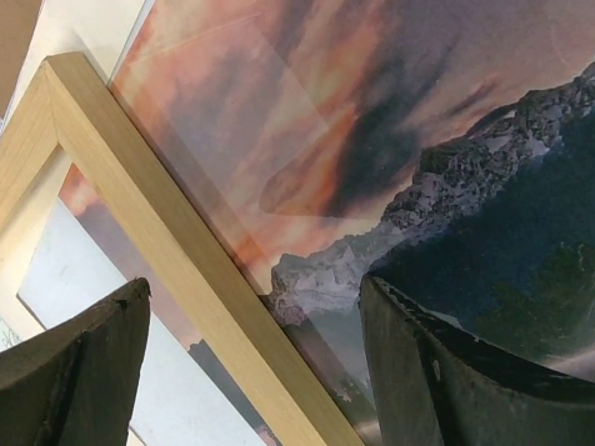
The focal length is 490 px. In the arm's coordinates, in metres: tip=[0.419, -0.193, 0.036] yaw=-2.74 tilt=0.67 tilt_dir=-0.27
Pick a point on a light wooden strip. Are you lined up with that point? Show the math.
Light wooden strip: at (96, 133)
Where the gripper would land if lowered vertically: (287, 262)
Error right in the image ≈ -0.063 m
Error up in the image ≈ 0.040 m
Image right, in the arm's axes = (cos(yaw), sin(yaw)) = (cos(-2.74), sin(-2.74)) = (-0.920, -0.391)
Image up, in the arm's axes = (-sin(yaw), cos(yaw)) = (0.391, -0.920)
Move = error right · image right + error up · image up = -0.063 · (-0.920, -0.391) + 0.040 · (0.391, -0.920) = (0.074, -0.012) m
Goal = tip + move = (0.419, -0.193) + (0.074, -0.012) = (0.493, -0.205) m
Length of the move = √(0.074² + (-0.012)²) = 0.075 m
Lined up (within 0.02 m)? 0.075 ≥ 0.02, so no
